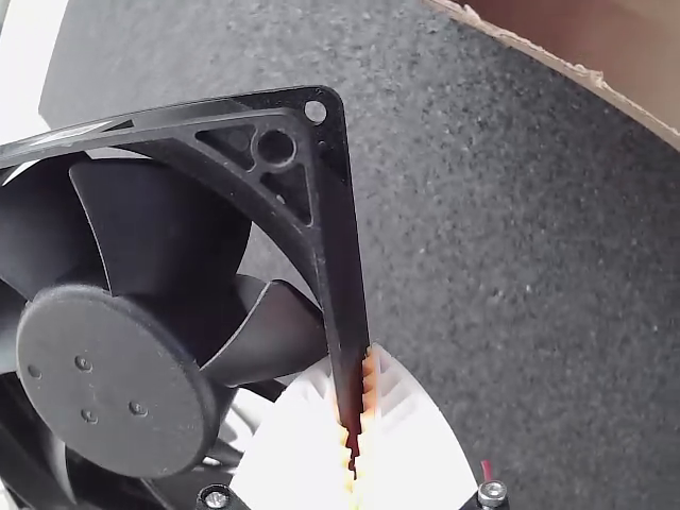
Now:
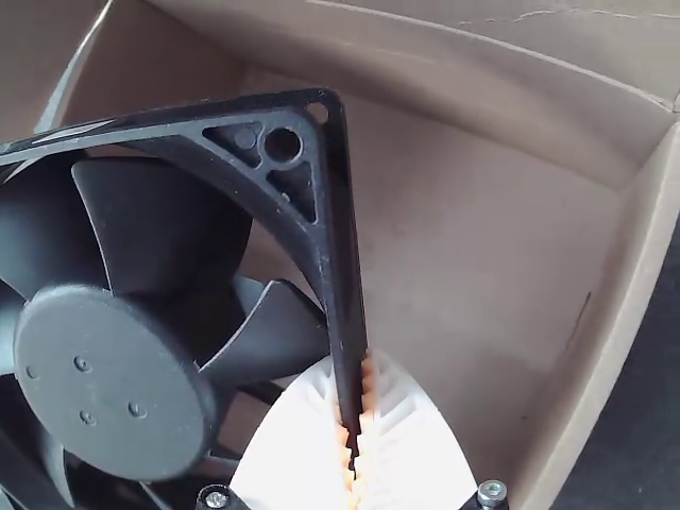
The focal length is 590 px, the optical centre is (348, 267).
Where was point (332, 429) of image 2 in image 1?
moved
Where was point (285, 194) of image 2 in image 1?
moved
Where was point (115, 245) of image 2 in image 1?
moved
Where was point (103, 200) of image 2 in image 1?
moved
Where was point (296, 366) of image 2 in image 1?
moved
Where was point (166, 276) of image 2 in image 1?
moved
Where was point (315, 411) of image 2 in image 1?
moved
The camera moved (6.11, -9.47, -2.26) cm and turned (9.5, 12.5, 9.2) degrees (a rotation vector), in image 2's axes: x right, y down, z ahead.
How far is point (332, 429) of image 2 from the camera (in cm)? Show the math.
Match in image 1: it moved, so can't triangulate
Depth ≈ 11.6 cm
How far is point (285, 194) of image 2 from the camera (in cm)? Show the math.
Match in image 1: it moved, so can't triangulate
Depth ≈ 10.7 cm
